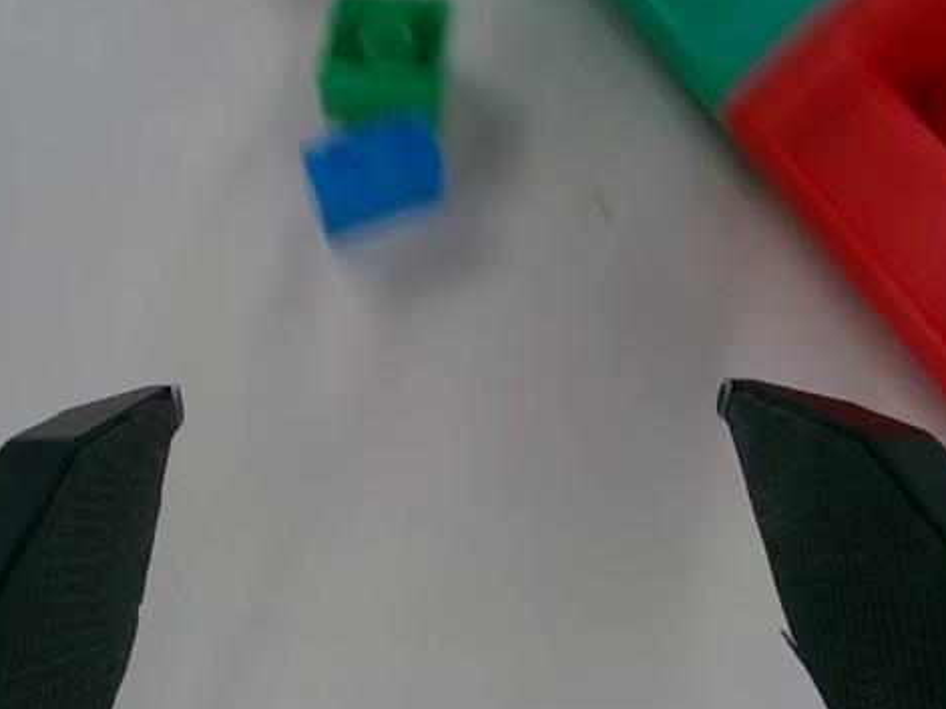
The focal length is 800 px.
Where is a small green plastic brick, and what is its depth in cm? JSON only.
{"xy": [380, 69], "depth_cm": 20.5}
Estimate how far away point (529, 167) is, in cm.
21.7
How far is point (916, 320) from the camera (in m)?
0.171
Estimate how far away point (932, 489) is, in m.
0.068
